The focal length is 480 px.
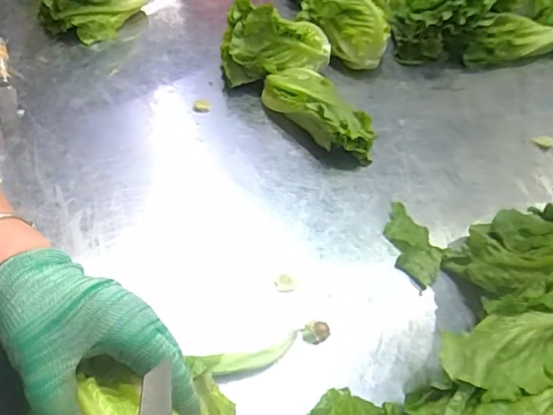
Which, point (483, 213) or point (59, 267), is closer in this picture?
point (59, 267)

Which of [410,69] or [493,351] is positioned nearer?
[493,351]

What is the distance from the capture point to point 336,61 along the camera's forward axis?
31.31 inches

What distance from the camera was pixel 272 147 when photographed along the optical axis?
656mm

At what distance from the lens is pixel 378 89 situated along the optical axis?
0.78 m

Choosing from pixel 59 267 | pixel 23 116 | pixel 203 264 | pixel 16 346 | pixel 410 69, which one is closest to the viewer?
pixel 16 346

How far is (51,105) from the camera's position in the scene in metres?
0.63

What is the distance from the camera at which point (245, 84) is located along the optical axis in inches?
28.04

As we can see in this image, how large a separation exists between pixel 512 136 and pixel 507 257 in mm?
282

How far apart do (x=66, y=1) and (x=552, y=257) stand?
0.70 m

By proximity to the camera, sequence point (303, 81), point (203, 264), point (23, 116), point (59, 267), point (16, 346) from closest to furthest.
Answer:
point (16, 346) → point (59, 267) → point (203, 264) → point (23, 116) → point (303, 81)

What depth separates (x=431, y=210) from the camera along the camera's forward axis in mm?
650

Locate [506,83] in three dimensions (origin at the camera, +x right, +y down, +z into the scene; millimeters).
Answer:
(339, -187, 843)

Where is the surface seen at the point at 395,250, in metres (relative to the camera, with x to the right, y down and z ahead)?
(0.127, 0.050, 0.579)

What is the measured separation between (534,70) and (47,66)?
0.77 m

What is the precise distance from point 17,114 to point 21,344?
1.611 feet

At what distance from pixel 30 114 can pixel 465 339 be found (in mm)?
579

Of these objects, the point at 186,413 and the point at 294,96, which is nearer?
the point at 186,413

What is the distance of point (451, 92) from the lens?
2.638ft

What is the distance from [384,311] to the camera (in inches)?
21.07

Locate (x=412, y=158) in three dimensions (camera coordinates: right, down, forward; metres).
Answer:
(0.171, -0.063, 0.695)

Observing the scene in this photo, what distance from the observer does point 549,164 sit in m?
0.73

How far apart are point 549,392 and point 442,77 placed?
20.74 inches
